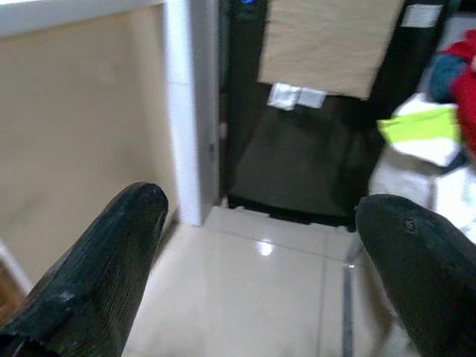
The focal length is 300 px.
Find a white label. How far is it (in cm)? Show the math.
Pixel: (311, 98)
Opposite edges: (299, 94), (322, 100)
Size in pixels = sqrt((322 - 299)**2 + (100 - 94)**2) = 24 px
Physical size ~ 6.6 cm
Distance = focal length * physical size / size in pixels = 300 * 6.6 / 24 = 82.5 cm
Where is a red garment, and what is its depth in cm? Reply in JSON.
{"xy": [463, 88], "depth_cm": 42.5}
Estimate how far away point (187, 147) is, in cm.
92.6
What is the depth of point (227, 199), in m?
1.205
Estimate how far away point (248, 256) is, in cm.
101.0
